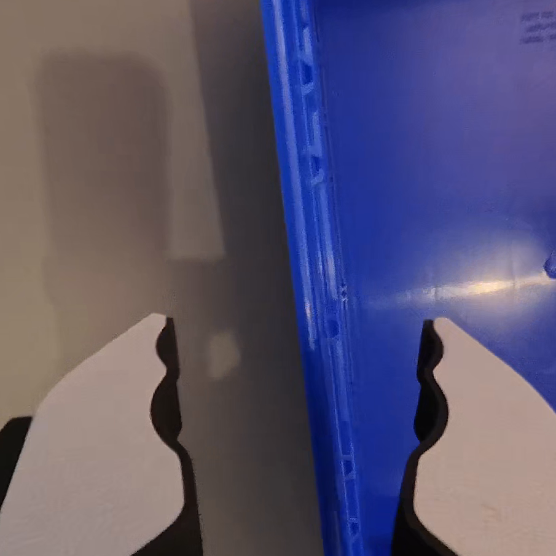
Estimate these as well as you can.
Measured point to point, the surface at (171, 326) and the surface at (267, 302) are 109 mm apart.
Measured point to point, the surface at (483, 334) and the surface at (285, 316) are 91 mm apart.
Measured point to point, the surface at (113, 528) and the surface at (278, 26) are 106 mm apart.
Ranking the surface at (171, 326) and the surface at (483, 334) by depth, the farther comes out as the surface at (483, 334).
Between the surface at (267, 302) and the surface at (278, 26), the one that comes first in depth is the surface at (278, 26).
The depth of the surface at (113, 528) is 66 mm.
